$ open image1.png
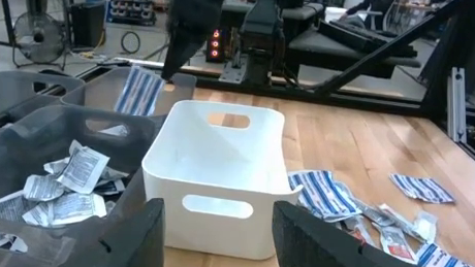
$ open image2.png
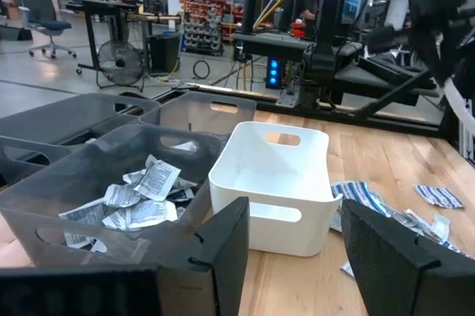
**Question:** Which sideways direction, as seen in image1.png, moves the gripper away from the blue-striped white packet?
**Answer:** left

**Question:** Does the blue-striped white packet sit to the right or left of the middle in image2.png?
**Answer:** right

